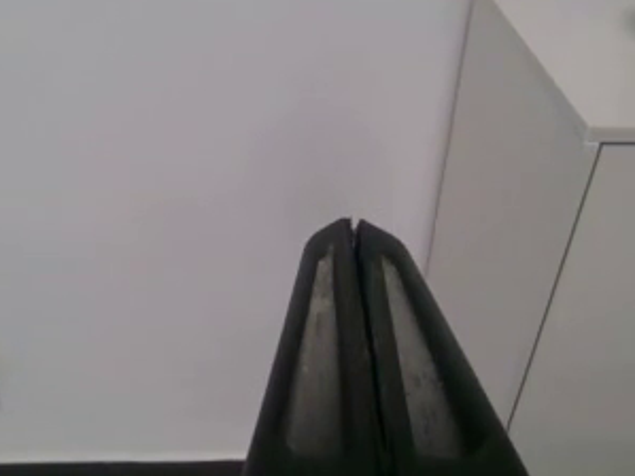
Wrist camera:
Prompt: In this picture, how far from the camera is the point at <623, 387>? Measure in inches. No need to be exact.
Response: 18

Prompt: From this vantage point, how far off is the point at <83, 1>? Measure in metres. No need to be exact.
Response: 0.54

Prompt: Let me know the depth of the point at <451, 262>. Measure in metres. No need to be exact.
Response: 0.61

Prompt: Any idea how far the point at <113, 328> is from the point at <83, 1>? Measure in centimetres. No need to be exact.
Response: 34

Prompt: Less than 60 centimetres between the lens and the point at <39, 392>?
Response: No.

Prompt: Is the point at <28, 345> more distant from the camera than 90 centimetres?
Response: No.

